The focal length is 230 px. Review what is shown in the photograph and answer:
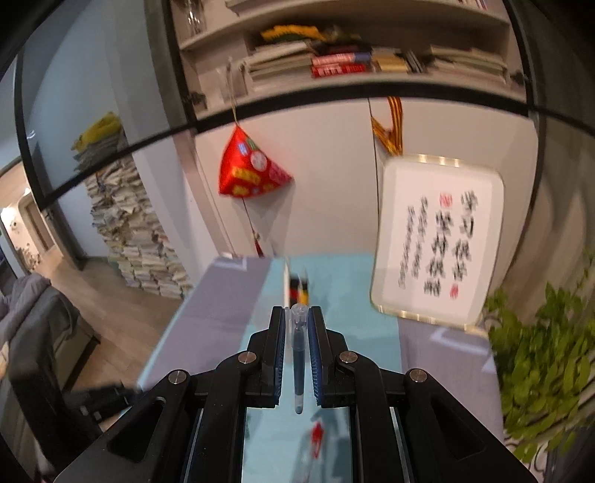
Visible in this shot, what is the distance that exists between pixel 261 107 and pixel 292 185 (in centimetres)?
24.4

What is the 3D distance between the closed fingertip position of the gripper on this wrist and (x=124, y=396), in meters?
0.179

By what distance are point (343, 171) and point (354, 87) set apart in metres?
0.230

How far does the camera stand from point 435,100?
38.5cm

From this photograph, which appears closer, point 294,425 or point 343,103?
point 294,425

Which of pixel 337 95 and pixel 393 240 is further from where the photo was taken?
pixel 337 95

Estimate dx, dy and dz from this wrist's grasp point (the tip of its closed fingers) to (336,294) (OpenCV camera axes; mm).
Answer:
(73, 37, 276)

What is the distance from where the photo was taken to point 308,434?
220 mm

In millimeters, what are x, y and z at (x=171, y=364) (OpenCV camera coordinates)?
(-221, 198, 332)

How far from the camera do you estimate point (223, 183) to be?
0.489 m

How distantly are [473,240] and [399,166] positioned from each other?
0.502 ft

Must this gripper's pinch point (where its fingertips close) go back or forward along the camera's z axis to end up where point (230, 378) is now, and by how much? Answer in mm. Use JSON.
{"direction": "back", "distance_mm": 63}

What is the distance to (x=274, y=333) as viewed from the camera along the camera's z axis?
9.4 centimetres

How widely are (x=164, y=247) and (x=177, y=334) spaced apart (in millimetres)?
776

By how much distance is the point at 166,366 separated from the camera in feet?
1.078

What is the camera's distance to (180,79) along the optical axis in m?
0.476

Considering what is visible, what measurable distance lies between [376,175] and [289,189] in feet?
0.807

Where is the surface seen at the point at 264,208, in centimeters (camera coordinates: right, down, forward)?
(-9.9, -14.1, 70.3)

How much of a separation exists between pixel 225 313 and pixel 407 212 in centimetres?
36.2

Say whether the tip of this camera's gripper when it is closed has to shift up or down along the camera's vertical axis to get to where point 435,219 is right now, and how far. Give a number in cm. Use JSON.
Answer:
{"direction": "up", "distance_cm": 8.5}

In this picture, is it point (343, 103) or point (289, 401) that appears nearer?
point (289, 401)

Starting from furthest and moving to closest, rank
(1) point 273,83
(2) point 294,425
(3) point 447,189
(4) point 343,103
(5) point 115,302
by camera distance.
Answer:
1. (5) point 115,302
2. (1) point 273,83
3. (4) point 343,103
4. (3) point 447,189
5. (2) point 294,425

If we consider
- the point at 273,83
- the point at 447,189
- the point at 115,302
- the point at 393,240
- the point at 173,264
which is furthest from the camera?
the point at 115,302

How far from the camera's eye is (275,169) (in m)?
0.561

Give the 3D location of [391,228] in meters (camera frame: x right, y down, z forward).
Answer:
(0.142, -0.038, 0.319)

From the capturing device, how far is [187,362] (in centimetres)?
33.4

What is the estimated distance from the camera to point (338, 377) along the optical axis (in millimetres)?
72
